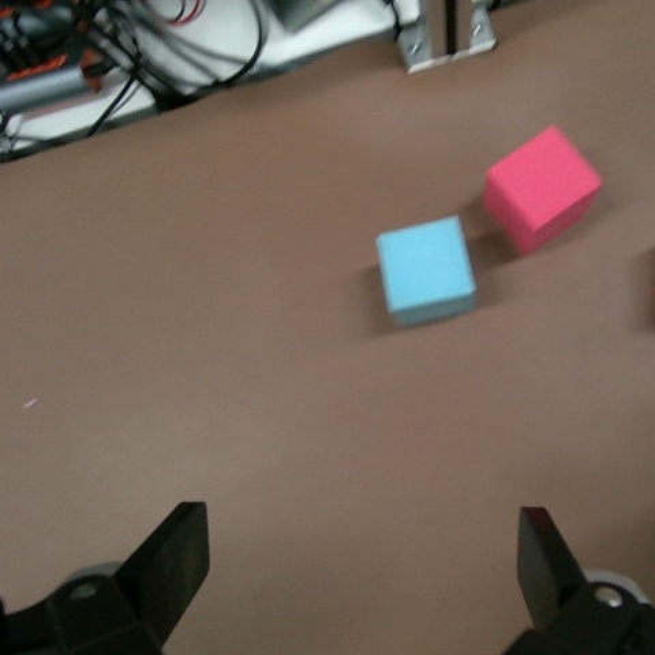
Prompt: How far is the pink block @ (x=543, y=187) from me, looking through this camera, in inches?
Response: around 15.2 inches

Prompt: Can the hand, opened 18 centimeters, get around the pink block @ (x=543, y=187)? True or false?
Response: true

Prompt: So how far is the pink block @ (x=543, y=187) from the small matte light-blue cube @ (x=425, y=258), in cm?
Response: around 10.1 centimeters

